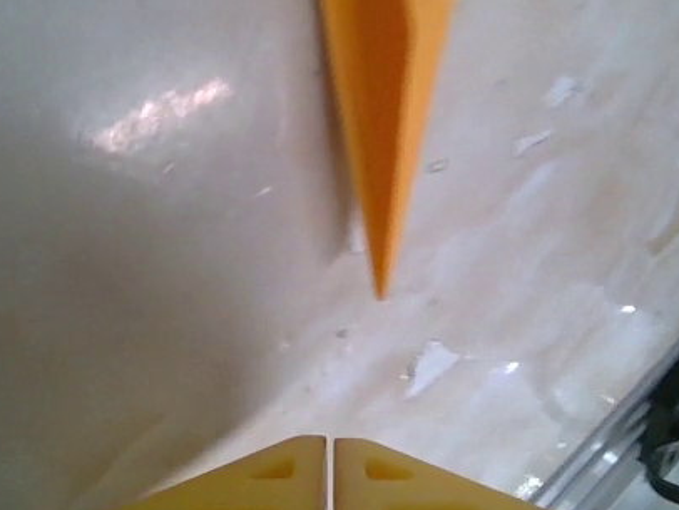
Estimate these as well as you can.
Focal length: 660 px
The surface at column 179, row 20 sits 64 mm from the camera.
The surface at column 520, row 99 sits 110 mm from the camera.
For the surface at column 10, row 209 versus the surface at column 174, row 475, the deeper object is the surface at column 174, row 475.
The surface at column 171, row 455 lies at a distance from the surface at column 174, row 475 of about 4 mm.
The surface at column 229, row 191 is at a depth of 78 mm.
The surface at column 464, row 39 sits 94 mm from the camera.
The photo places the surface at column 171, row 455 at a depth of 92 mm.
